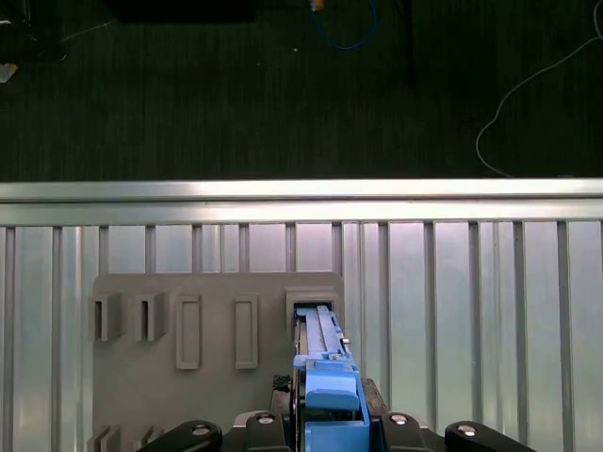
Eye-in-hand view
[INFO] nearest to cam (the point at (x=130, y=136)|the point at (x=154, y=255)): The point at (x=154, y=255).
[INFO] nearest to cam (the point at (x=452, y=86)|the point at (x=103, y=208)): The point at (x=103, y=208).
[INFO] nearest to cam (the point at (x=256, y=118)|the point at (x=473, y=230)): The point at (x=473, y=230).
